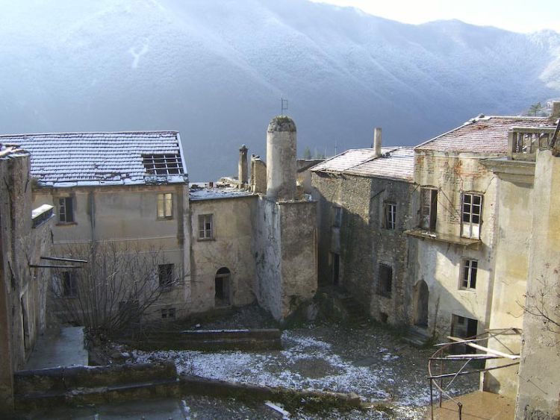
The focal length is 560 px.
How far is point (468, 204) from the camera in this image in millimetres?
23125

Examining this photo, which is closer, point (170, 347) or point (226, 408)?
point (226, 408)

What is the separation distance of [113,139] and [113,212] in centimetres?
475

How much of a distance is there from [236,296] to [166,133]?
9497 millimetres

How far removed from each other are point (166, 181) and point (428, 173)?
39.1 ft

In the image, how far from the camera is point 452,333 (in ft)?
78.8

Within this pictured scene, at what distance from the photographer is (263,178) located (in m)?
30.1

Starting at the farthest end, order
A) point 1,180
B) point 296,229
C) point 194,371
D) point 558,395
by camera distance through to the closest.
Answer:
point 296,229 → point 194,371 → point 1,180 → point 558,395

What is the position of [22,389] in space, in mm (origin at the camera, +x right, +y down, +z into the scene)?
(-5654, 3944, 12352)

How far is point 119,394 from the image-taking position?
42.9ft

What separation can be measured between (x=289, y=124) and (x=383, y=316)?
10.4 m

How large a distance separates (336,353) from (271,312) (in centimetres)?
502

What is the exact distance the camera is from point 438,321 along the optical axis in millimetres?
24391

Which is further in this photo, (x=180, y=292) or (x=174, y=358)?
(x=180, y=292)

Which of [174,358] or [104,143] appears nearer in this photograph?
[174,358]

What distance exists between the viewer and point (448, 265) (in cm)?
2388

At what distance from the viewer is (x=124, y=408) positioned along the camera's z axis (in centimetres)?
1281

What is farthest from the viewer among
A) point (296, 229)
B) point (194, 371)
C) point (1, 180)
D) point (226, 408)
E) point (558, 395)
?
point (296, 229)

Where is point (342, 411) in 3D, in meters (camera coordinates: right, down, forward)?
(1.96, 6.35, 17.75)

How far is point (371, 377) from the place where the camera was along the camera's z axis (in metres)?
21.7

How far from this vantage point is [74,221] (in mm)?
25484

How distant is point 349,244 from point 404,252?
3.99m

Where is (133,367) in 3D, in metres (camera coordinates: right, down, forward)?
(-3.50, 3.76, 13.45)
